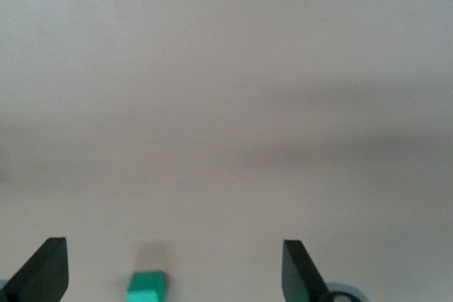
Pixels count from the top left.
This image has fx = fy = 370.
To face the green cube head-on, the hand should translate 7.3 cm to the left and 25.4 cm down.
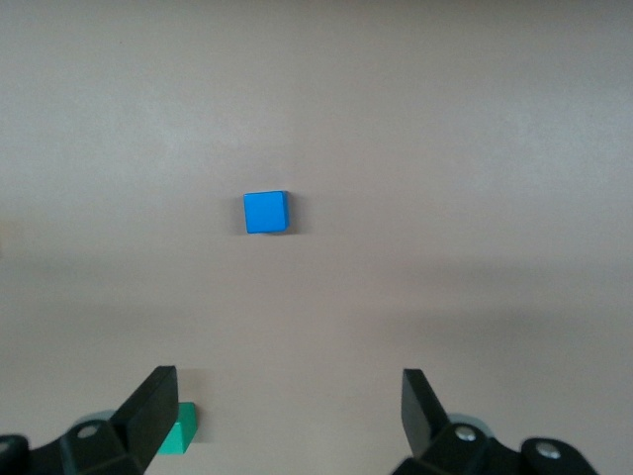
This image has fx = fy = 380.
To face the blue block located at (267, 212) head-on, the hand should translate 5.0 cm to the left and 5.6 cm up.
